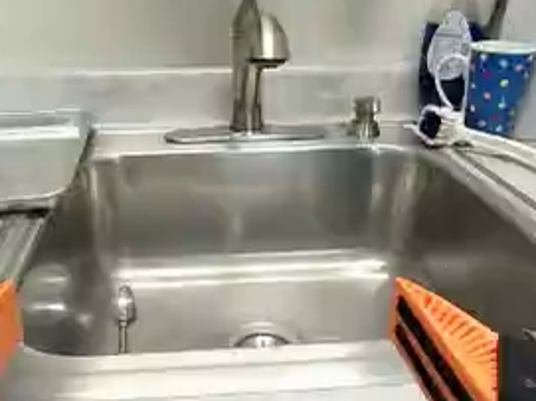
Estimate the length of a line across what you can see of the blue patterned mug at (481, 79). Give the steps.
Real span ≈ 13.0 cm
Endpoints: (469, 127), (493, 39)
Apparent span = √((493 - 469)² + (127 - 39)²) = 91 px
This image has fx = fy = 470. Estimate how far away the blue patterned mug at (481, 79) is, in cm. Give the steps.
Depth = focal length · real span / apparent span = 470 · 13.0 / 91 = 67.1 cm
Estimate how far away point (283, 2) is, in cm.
78.7
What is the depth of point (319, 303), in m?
0.719
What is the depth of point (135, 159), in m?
0.720
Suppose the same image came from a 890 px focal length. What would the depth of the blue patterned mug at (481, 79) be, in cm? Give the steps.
Depth = focal length · real span / apparent span = 890 · 13.0 / 91 = 127.1 cm
